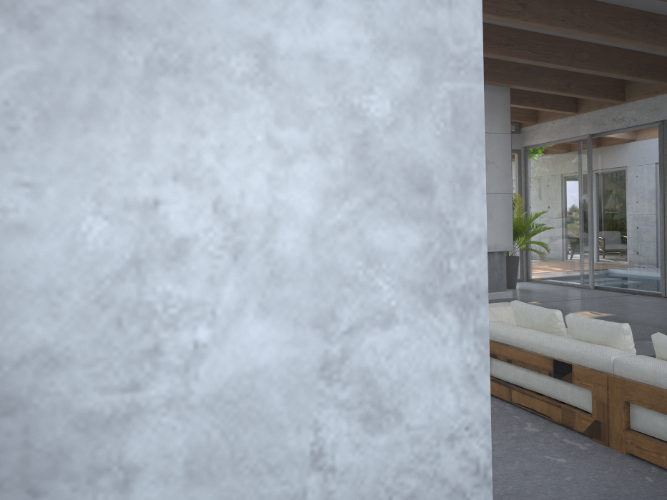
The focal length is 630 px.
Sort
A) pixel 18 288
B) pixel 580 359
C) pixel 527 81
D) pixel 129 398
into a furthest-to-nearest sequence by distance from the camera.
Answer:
pixel 527 81 → pixel 580 359 → pixel 129 398 → pixel 18 288

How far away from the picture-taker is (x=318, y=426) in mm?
602

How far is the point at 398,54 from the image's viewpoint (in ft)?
2.03

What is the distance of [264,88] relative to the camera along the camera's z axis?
57 cm

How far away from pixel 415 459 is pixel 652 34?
8.19m

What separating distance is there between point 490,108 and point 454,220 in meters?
10.1

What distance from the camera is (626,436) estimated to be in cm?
352

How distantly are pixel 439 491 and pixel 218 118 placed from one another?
0.43 meters

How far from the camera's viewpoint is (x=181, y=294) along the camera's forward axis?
55 centimetres

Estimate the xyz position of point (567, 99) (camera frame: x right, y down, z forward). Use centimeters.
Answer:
(415, -267, 1126)

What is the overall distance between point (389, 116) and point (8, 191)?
34 cm

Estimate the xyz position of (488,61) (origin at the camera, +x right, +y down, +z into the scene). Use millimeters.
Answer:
(2303, -2809, 9418)

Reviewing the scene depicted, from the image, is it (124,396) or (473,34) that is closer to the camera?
(124,396)

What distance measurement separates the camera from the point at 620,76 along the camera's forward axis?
8.86 metres

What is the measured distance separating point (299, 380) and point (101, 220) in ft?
0.75

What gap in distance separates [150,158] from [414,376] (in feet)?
1.08

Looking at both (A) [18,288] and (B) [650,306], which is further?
(B) [650,306]

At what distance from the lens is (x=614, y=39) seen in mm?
7312

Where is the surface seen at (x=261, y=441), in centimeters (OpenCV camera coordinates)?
(-7, 18, 58)

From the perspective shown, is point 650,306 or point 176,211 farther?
point 650,306

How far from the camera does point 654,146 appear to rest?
1004 centimetres

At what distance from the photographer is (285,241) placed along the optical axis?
1.92ft

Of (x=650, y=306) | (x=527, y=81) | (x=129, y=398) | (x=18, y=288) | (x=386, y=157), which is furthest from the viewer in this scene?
(x=527, y=81)
